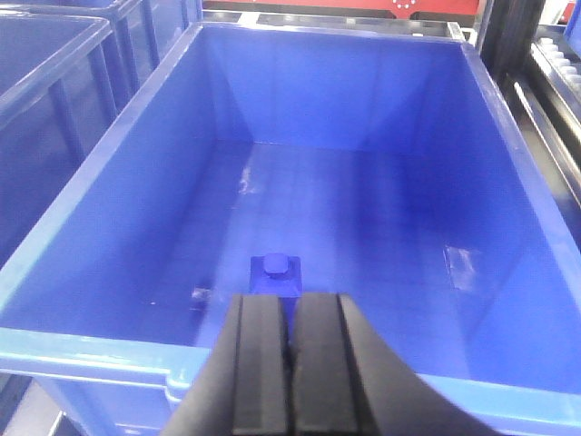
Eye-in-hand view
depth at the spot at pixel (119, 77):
0.650 m
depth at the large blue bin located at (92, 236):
0.334 m
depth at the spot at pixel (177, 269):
0.479 m
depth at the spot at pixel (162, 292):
0.455 m
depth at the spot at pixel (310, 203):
0.570 m
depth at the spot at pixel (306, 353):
0.090 m
